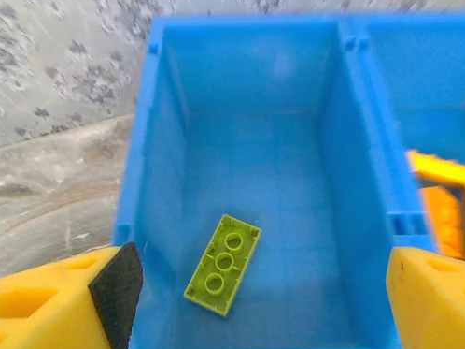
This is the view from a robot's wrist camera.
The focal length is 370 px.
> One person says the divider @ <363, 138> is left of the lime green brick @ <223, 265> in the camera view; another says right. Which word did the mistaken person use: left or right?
left
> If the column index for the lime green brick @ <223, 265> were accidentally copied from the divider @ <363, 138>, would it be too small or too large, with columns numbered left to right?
too large
